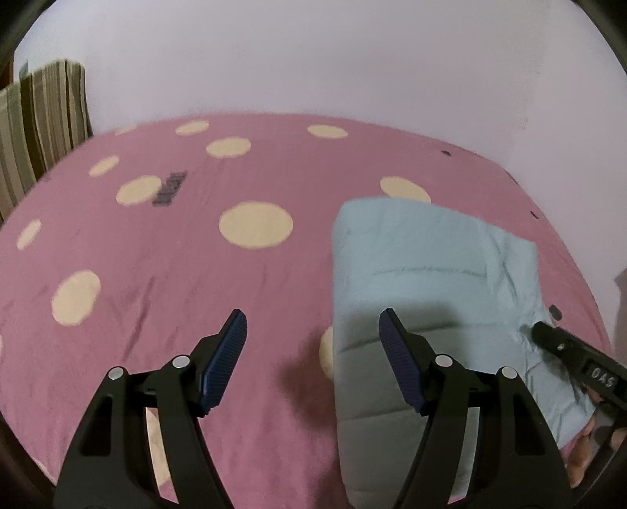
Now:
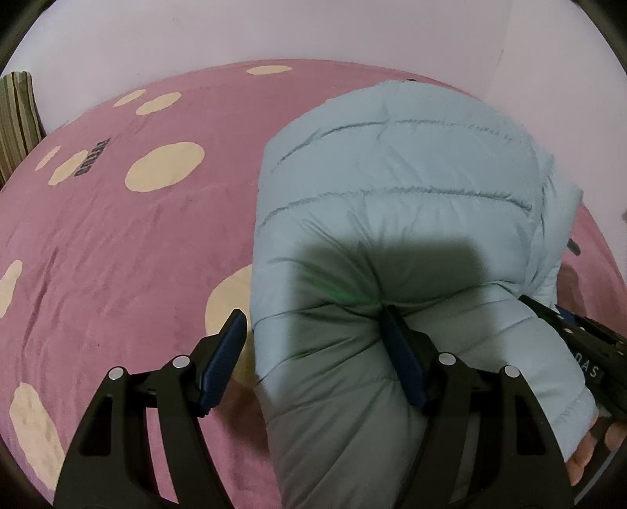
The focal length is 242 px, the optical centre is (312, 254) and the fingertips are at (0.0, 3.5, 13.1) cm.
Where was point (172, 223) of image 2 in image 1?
[279, 283]
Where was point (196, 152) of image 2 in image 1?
[284, 218]
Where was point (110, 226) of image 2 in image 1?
[215, 271]
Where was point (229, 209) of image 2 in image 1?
[322, 279]
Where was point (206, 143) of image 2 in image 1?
[290, 210]
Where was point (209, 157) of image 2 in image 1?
[296, 226]
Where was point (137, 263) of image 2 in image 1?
[254, 311]
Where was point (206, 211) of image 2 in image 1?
[306, 280]
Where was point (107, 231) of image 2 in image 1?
[212, 275]
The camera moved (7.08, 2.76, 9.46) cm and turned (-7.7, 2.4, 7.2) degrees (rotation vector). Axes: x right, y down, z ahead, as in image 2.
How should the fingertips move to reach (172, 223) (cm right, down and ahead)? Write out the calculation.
In image 1: (279, 283)
Lens distortion: too large to triangulate
Estimated depth ≈ 17.6 cm
Right of the camera ≈ -11.7 cm
Down from the camera ≈ -2.6 cm
Offset = (right, down, depth) − fingertips = (-11.7, -2.6, 17.6) − (0.0, 3.5, 13.1) = (-11.7, -6.1, 4.5) cm
Would the fingertips close on that exact spot? no
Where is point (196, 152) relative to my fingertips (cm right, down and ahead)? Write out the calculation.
In image 1: (284, 218)
Lens distortion: too large to triangulate
Estimated depth ≈ 23.7 cm
Right of the camera ≈ -13.4 cm
Down from the camera ≈ -11.8 cm
Offset = (right, down, depth) − fingertips = (-13.4, -11.8, 23.7) − (0.0, 3.5, 13.1) = (-13.4, -15.3, 10.6) cm
Would the fingertips close on that exact spot? no
